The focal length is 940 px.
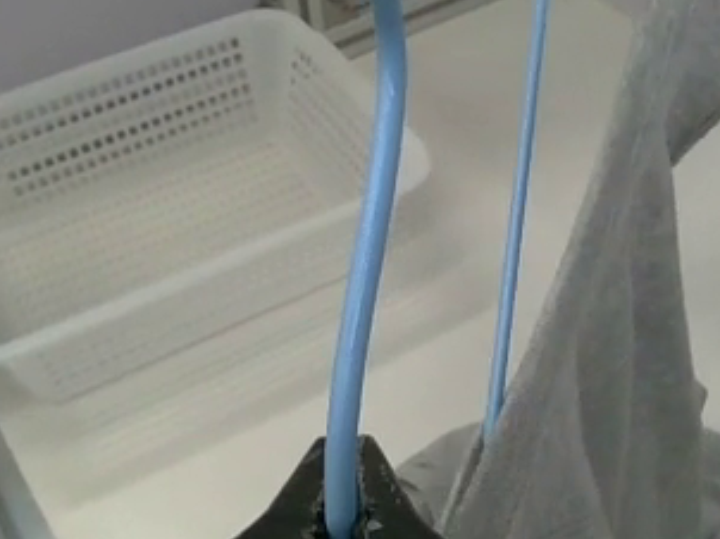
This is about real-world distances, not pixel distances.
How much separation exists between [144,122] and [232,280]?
0.231 m

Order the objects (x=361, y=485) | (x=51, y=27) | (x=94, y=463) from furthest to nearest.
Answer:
1. (x=51, y=27)
2. (x=94, y=463)
3. (x=361, y=485)

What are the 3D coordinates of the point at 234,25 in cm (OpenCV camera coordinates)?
(-10.4, -20.3, 79.0)

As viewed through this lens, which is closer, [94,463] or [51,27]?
[94,463]

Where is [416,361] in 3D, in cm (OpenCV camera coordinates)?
(4.0, 6.6, 66.6)

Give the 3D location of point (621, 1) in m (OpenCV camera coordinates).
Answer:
(0.264, -0.270, 0.957)

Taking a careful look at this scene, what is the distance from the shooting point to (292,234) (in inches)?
24.00

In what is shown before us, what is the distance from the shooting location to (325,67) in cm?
75.0

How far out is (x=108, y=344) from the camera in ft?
2.018

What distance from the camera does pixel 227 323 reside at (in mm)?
680

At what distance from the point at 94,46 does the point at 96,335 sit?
0.416 m

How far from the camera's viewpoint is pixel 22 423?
64.7cm

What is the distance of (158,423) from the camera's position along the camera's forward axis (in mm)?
641

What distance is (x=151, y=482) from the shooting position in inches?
23.91

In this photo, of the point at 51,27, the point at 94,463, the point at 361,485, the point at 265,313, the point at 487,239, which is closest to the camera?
the point at 361,485

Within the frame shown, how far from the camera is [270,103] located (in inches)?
32.56

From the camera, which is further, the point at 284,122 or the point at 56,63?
the point at 56,63

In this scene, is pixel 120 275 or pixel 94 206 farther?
pixel 94 206

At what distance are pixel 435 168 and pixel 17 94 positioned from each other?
1.127 ft

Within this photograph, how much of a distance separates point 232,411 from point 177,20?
46.6 centimetres

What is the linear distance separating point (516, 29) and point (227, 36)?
1.033 feet

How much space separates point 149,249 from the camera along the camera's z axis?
29.77 inches

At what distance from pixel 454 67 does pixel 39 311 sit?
0.451 m
